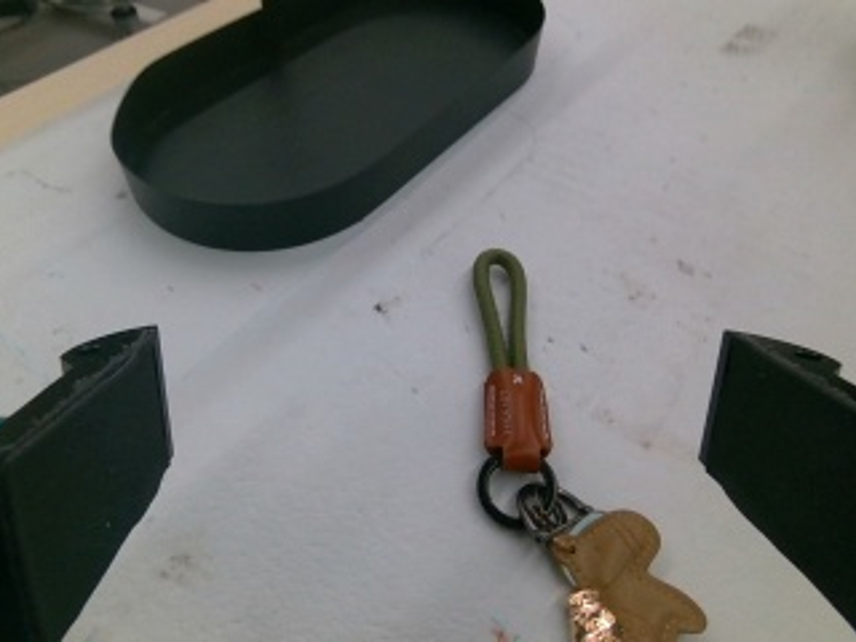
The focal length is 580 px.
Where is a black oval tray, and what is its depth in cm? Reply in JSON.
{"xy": [292, 113], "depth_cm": 35.0}
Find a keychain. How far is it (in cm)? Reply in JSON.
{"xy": [627, 608], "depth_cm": 18.0}
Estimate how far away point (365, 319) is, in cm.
25.5
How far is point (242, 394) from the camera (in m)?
0.233
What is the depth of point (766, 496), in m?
0.084
